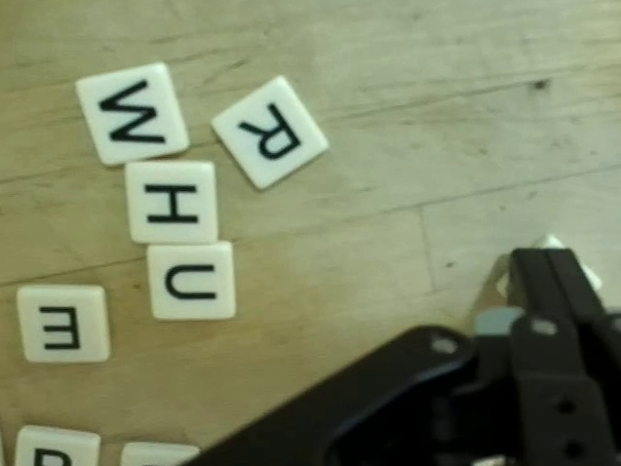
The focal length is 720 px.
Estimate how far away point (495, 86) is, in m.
0.159
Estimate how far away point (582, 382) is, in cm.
10.3
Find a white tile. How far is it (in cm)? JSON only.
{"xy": [272, 136], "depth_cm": 15.4}
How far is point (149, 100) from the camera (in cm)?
14.9
